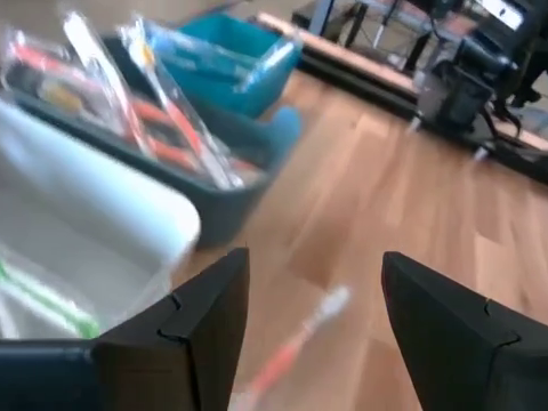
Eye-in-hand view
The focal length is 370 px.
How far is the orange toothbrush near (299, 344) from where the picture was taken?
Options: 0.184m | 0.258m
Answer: 0.258m
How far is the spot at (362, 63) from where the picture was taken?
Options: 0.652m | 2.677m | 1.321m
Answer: 0.652m
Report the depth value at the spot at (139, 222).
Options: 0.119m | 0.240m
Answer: 0.240m
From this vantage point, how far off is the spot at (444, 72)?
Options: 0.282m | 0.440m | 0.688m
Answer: 0.688m
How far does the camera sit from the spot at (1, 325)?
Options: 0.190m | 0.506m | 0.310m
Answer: 0.190m
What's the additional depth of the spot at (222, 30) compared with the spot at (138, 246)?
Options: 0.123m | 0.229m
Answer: 0.229m
